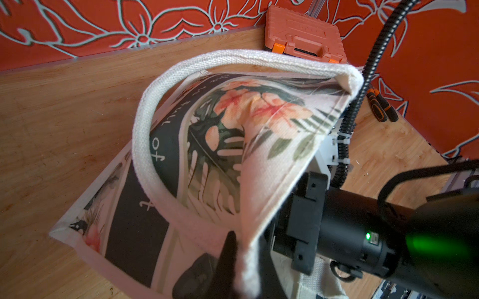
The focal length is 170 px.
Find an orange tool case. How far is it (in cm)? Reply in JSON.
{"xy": [300, 35], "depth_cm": 53.0}
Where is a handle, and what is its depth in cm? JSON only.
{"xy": [378, 112], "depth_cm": 52.9}
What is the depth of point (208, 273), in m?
0.123
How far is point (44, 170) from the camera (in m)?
0.283
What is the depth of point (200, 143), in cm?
14.7
